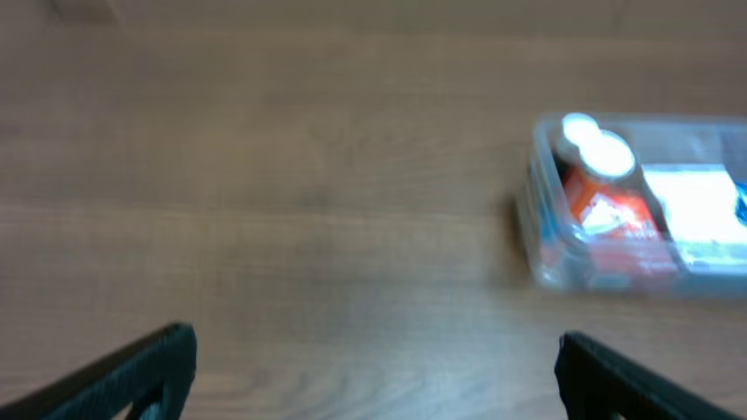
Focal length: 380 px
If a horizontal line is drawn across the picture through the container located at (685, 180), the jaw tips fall below it.
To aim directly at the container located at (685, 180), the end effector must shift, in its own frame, down.
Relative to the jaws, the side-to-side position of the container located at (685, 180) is 30.2 centimetres right.
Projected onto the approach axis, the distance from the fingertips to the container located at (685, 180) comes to 27.1 centimetres.
